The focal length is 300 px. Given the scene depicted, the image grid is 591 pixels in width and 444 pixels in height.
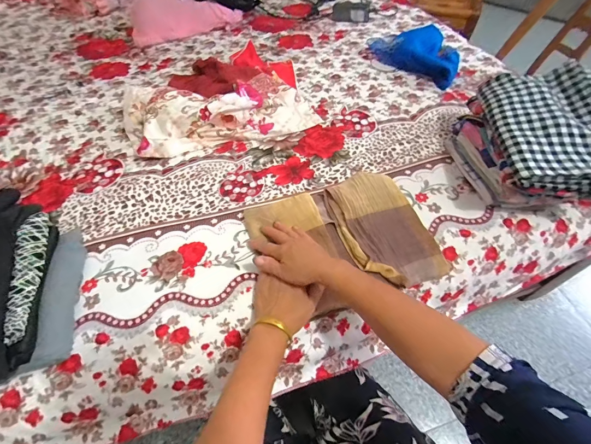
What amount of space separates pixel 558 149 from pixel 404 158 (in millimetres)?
242

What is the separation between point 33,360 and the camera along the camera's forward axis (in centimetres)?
39.1

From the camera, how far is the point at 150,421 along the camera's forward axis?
17.11 inches

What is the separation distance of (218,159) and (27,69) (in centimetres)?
71.3

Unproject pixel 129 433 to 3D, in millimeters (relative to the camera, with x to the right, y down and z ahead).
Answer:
(-236, 300, 430)

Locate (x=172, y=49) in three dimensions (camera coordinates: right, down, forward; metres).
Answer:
(-0.377, -0.530, 0.930)

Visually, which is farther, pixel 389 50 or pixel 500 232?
pixel 389 50

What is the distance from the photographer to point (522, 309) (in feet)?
2.993

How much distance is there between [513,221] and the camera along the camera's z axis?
517 mm

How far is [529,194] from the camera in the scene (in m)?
0.470

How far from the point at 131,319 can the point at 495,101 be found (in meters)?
0.705

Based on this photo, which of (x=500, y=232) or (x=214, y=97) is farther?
(x=214, y=97)

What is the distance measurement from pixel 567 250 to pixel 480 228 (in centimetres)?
16.4

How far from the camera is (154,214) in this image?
554 millimetres

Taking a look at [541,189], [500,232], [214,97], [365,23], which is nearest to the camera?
[541,189]

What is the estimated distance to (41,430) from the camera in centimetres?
40.3

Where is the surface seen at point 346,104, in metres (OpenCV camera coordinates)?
(0.126, -0.293, 0.756)

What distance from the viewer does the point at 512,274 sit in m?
0.520

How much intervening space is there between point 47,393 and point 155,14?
41.72 inches

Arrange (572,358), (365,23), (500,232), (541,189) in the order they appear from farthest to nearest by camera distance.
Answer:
1. (365,23)
2. (572,358)
3. (500,232)
4. (541,189)

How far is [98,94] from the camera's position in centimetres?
79.8

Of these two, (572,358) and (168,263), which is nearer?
(168,263)

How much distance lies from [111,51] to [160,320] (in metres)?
0.915
